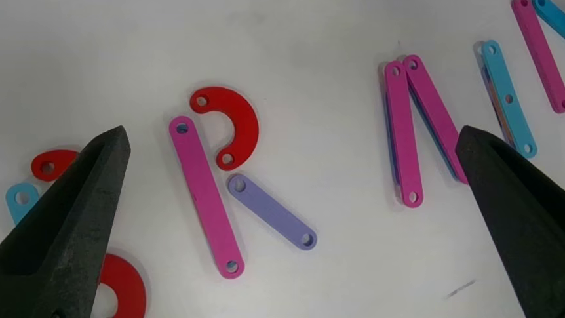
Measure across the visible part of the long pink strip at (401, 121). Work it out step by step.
True size ≈ 13.0 cm
Edges: (393, 62), (413, 207)
Apparent size = √((413 - 393)² + (207 - 62)²) = 146 px
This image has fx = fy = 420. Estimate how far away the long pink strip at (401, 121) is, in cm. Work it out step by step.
Depth = focal length · true size / apparent size = 420 · 13.0 / 146 = 37.4 cm
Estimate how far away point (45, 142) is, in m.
0.311
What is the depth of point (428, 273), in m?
0.376
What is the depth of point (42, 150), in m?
0.309
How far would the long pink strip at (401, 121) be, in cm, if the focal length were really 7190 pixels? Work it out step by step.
Depth = focal length · true size / apparent size = 7190 · 13.0 / 146 = 640.2 cm
